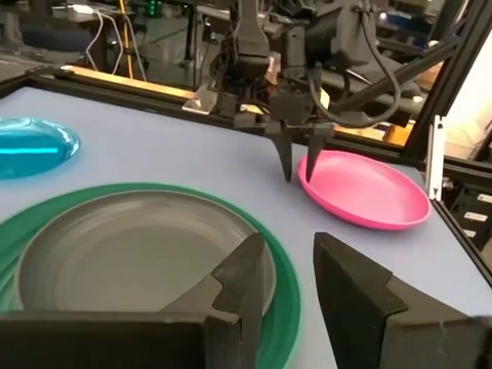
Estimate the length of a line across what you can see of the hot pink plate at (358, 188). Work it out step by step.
Physical size ≈ 19.0 cm
Edges: (298, 168), (427, 214)
Size in the image = √((427 - 298)² + (214 - 168)²) = 137 px
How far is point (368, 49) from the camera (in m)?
0.376
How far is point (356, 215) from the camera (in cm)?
41.2
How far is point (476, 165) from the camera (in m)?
0.662
